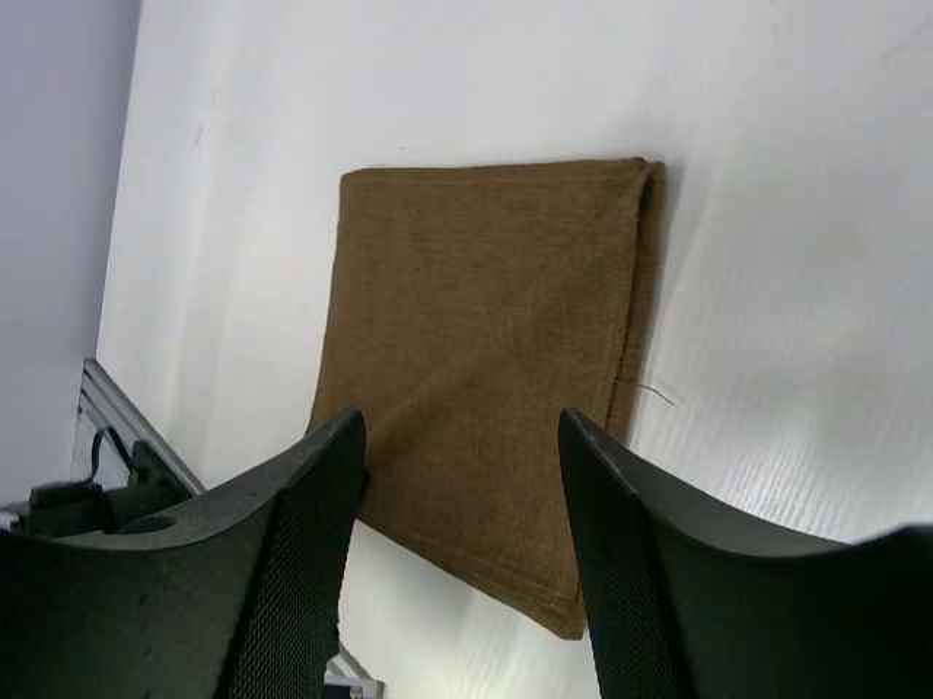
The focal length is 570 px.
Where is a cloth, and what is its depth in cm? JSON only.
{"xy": [490, 287], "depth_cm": 32.4}
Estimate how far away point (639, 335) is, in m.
0.271
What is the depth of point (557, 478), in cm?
30.0
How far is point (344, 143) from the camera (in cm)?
41.1
